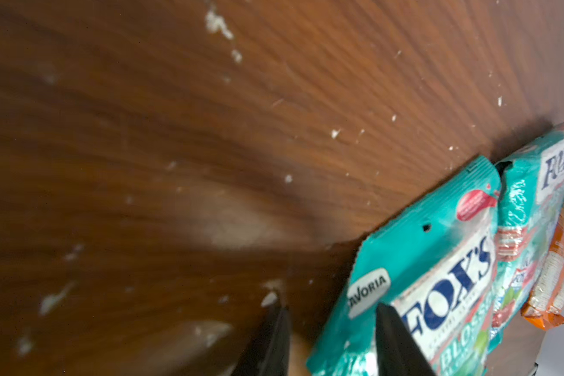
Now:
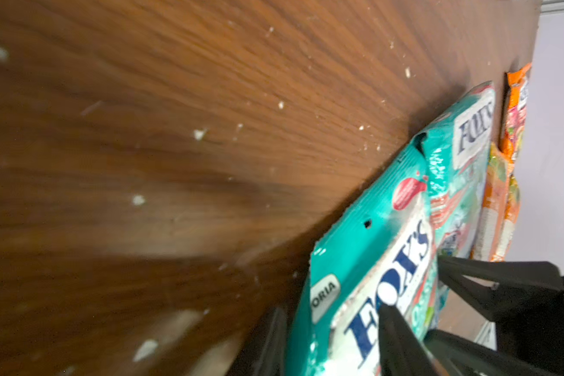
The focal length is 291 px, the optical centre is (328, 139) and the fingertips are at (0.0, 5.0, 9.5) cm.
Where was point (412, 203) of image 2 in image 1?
[478, 217]
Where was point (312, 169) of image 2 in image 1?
[405, 178]
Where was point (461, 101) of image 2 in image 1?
[546, 136]
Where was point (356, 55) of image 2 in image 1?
[459, 80]
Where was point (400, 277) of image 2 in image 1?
[454, 291]
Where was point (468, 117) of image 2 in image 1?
[555, 153]
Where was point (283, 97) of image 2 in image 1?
[396, 111]
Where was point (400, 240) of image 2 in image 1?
[460, 253]
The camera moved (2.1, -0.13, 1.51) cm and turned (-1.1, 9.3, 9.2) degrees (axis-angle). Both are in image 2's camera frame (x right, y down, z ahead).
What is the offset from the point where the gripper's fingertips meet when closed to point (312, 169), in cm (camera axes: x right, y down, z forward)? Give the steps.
In image 1: (405, 178)
Lens distortion: small
Without the rotation = (405, 178) rotated by (1.1, -9.3, -9.2) degrees = (361, 163)
Disparity in x = 361 − 312 = 49 px
Pixels from centre = 361 − 328 = 33 px
Depth = (focal length × move right − pixels from centre × move ahead) / disparity = (291 × 2.1 − 33 × 1.51) / 49 = (611.1 − 49.83) / 49 = 561.27 / 49 = 11.5 cm
Right of the camera = (x − centre x) × depth / focal length = (312 − 328) × 11.5 / 291 = -0.6 cm
Down from the camera = (y − centre y) × depth / focal length = (169 − 139) × 11.5 / 291 = 1.2 cm
Offset = (right, down, depth) − fingertips = (-0.6, 1.2, 11.5) − (0.0, 5.0, 9.5) = (-0.6, -3.8, 2.0) cm
Is that point where the fingertips would close? no
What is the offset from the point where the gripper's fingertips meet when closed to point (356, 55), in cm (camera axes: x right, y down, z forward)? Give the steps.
In image 1: (459, 80)
Lens distortion: small
Without the rotation = (459, 80) rotated by (1.1, -9.3, -9.2) degrees = (396, 62)
Disparity in x = 396 − 356 = 40 px
Pixels from centre = 396 − 328 = 68 px
Depth = (focal length × move right − pixels from centre × move ahead) / disparity = (291 × 2.1 − 68 × 1.51) / 40 = (611.1 − 102.68) / 40 = 508.42 / 40 = 12.7 cm
Right of the camera ≈ 1.2 cm
Down from the camera ≈ -3.5 cm
Offset = (right, down, depth) − fingertips = (1.2, -3.5, 12.7) − (0.0, 5.0, 9.5) = (1.2, -8.5, 3.2) cm
Is that point where the fingertips would close? no
